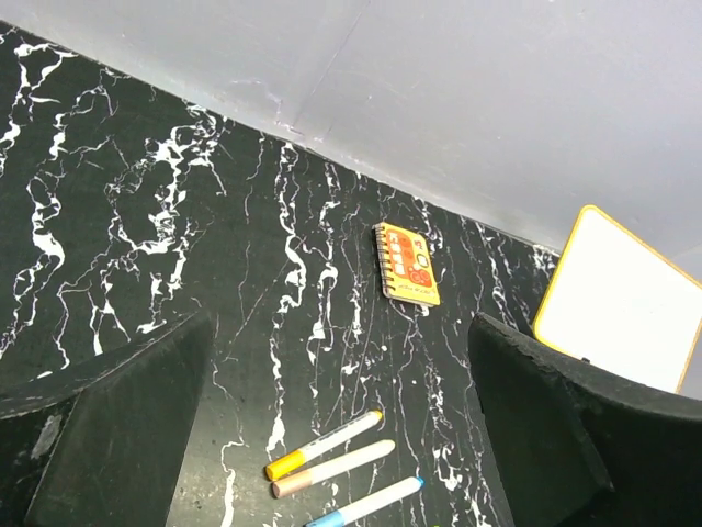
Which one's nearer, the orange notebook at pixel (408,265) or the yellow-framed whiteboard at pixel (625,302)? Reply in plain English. The orange notebook sits closer.
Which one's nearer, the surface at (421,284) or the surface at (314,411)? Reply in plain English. The surface at (314,411) sits closer.
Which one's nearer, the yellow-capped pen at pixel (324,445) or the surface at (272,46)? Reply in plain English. The yellow-capped pen at pixel (324,445) sits closer.
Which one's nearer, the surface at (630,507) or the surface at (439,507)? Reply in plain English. The surface at (630,507) sits closer.
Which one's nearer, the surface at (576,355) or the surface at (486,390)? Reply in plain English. The surface at (486,390) sits closer.
